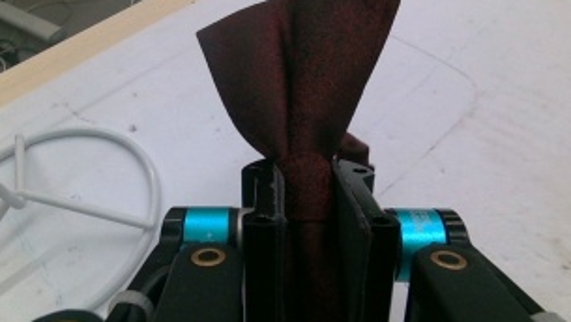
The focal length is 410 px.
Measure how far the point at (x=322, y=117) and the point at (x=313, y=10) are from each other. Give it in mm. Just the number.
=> 23
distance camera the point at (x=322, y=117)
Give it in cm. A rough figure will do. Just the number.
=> 9
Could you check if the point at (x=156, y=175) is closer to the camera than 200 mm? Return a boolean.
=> False
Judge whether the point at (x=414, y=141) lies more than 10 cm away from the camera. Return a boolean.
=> True
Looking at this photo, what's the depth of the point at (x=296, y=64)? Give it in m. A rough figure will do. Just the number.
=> 0.09
